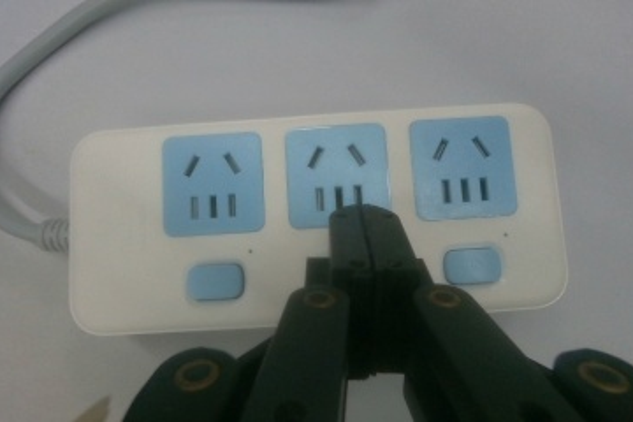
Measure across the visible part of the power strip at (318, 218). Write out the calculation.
Actual size ~ 16.3 cm
Endpoints: (71, 236), (557, 202)
Size in pixels = sqrt((557 - 71)**2 + (236 - 202)**2) = 487 px
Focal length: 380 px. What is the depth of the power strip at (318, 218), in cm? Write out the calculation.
Distance = focal length * actual size / size in pixels = 380 * 16.3 / 487 = 12.7 cm
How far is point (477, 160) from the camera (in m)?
0.128
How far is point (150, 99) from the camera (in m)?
0.163
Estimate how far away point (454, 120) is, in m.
0.129
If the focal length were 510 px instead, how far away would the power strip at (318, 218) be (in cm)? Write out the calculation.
Distance = focal length * actual size / size in pixels = 510 * 16.3 / 487 = 17.1 cm
